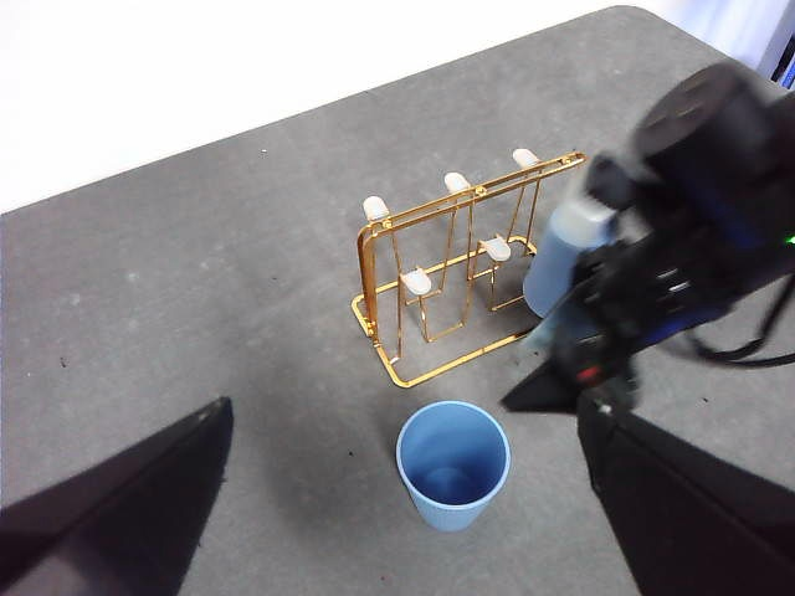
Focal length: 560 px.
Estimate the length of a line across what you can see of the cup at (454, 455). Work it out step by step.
Actual size ~ 8.7 cm
Endpoints: (412, 498), (492, 418)
Size in the image = sqrt((492 - 412)**2 + (498 - 418)**2) = 113 px
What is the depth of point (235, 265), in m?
0.682
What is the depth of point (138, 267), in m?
0.681
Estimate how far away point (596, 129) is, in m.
0.828
